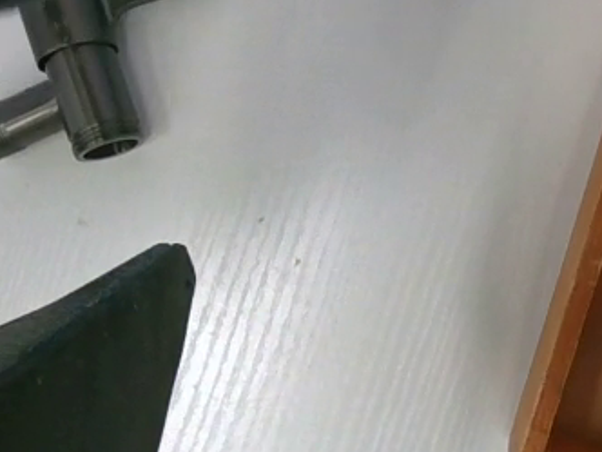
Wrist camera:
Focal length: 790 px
For this image, is point (x=323, y=233) less than 20 cm away from the camera?
A: No
B: Yes
Answer: A
How much greater is the camera distance to point (x=193, y=149) than to point (x=6, y=393)?
A: 21.3 cm
B: 33.0 cm
Answer: A
Distance of point (x=305, y=62) from the lens?
A: 50.0 cm
B: 29.3 cm
C: 17.1 cm
Answer: B
Find the depth of point (x=481, y=4).
A: 27.7 cm
B: 13.9 cm
Answer: A
Tell me the distance between the camera and point (x=519, y=169).
A: 27.2 cm
B: 53.3 cm
Answer: A
Would you say point (x=392, y=353) sits under 70 cm away from the camera?
A: Yes
B: No
Answer: A
